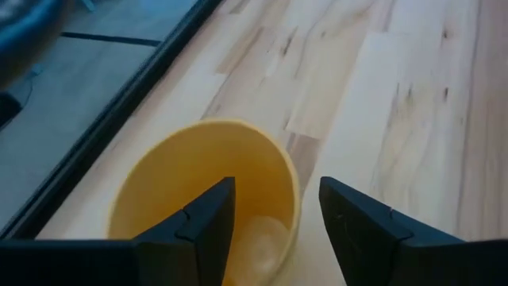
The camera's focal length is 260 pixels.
The yellow plastic cup, relative to the gripper: left side or right side?
For the yellow plastic cup, it's left.
Tell me the distance between the camera and the yellow plastic cup.
The yellow plastic cup sits about 12.1 centimetres away.
In the gripper's own frame, what's the up/down move from the current aim to the yellow plastic cup?
Around 1.2 centimetres up, I think.
